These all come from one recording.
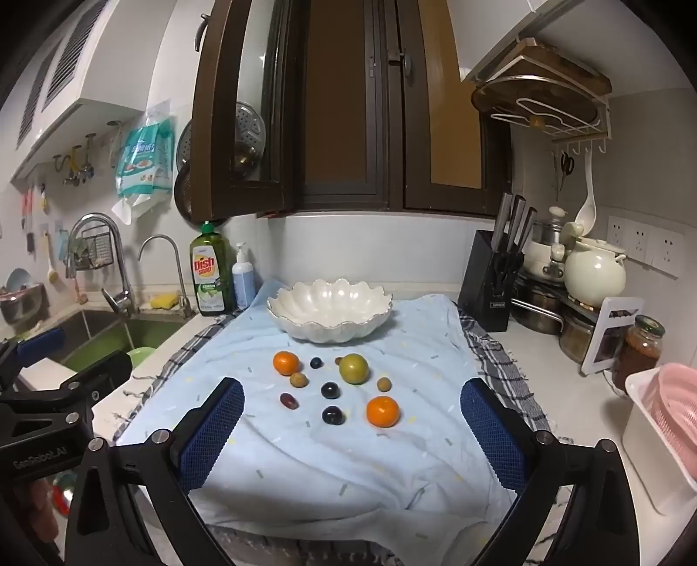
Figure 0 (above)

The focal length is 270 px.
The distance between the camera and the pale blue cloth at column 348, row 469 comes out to 26.2 centimeters.
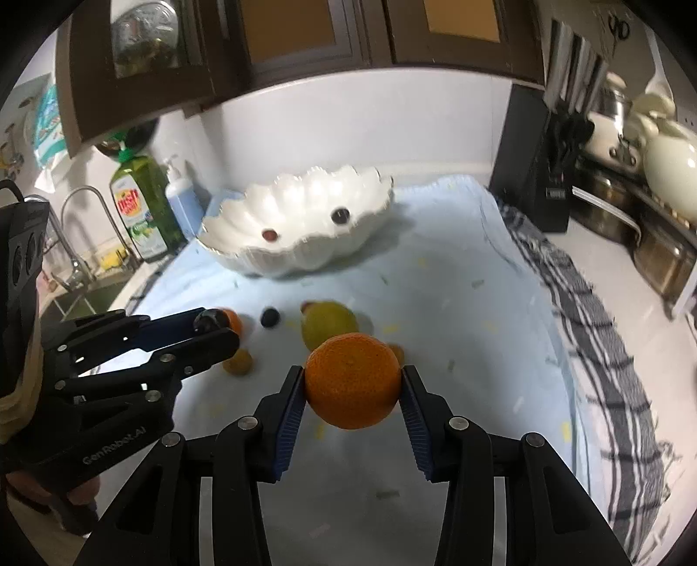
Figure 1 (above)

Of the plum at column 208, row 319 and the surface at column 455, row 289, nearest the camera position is the plum at column 208, row 319.
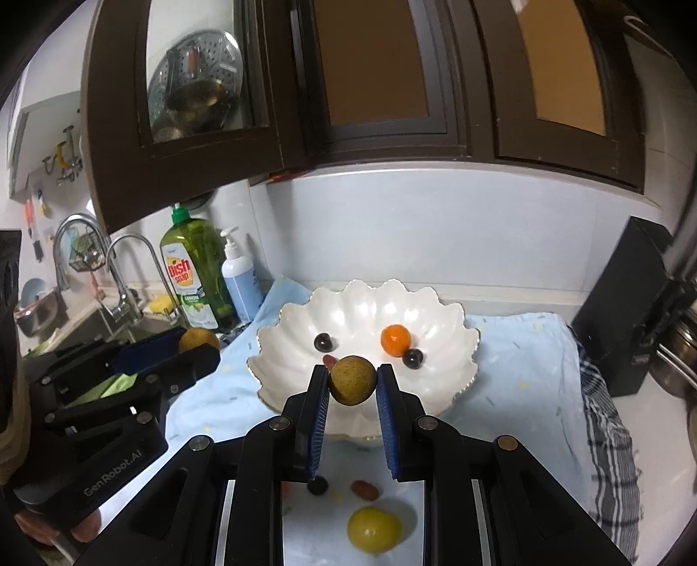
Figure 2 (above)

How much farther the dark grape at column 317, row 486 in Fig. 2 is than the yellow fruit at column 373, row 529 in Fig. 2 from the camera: 6.5 centimeters.
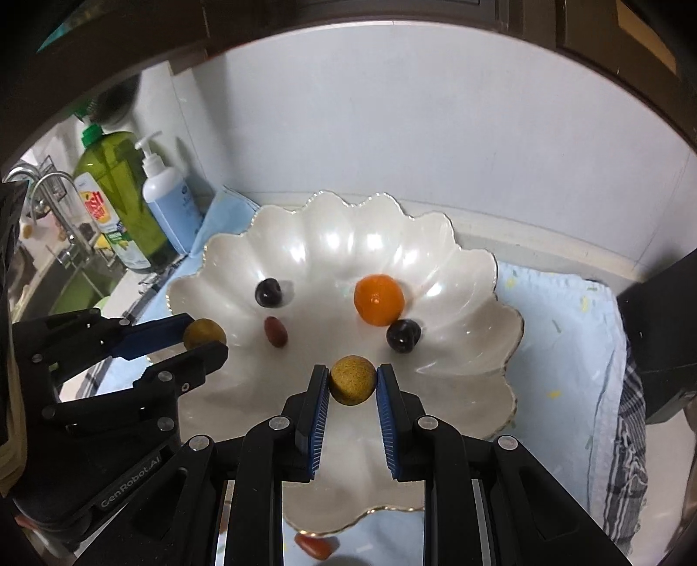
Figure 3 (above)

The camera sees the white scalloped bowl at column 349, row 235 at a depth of 27.3 centimeters.
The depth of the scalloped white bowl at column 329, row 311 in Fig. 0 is 69.1 centimeters.
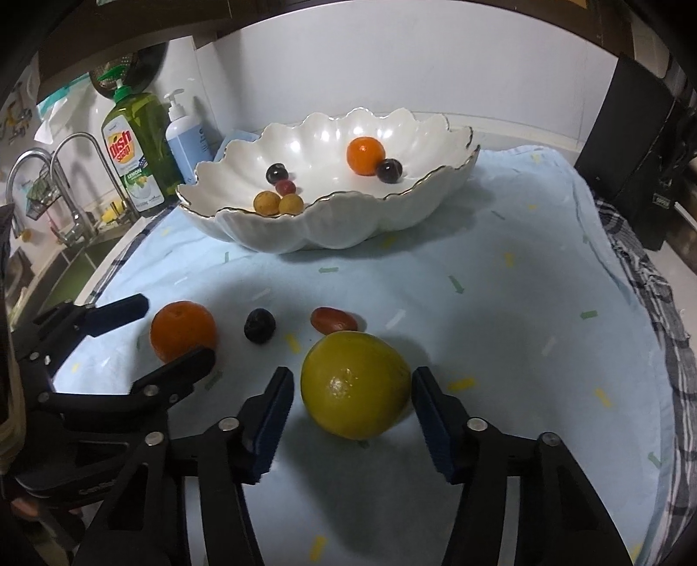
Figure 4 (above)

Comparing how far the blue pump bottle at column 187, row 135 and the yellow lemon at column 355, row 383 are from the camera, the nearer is the yellow lemon.
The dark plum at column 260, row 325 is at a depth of 15.6 centimeters.
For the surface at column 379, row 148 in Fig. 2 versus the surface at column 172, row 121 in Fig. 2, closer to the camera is the surface at column 172, row 121 in Fig. 2.
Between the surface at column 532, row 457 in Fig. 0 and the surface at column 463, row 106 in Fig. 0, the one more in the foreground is the surface at column 532, row 457 in Fig. 0.
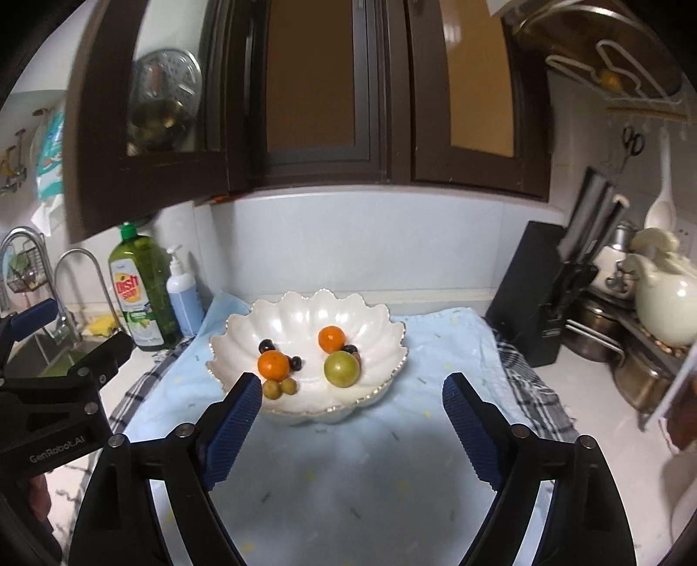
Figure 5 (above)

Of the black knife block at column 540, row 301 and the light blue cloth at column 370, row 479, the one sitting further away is the black knife block.
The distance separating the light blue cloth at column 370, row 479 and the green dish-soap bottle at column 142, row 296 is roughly 46.5 centimeters.
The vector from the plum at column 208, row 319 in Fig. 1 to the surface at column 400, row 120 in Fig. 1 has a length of 45.6 centimeters.
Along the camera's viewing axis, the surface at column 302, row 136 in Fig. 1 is 42.2 centimeters out.
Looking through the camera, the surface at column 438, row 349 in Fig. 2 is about 35.0 centimeters away.
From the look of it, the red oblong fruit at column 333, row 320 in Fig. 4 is 15.2 centimeters from the camera.
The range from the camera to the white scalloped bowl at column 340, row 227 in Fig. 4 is 14.8 centimeters.
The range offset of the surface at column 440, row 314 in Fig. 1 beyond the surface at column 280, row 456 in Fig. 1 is 17.5 centimeters.
